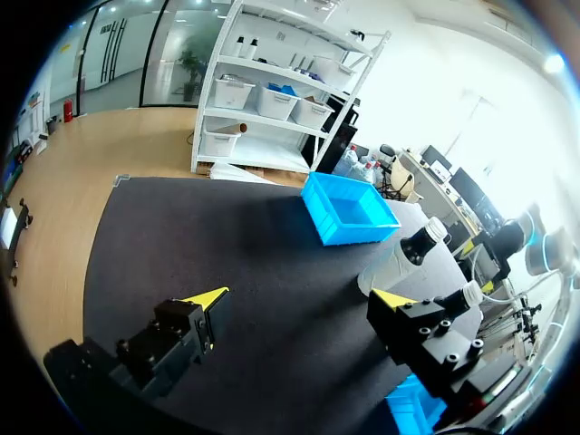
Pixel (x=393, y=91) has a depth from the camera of 1.7 metres.
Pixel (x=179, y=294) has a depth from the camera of 0.2 metres.
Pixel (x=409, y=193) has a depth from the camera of 1.9 metres.
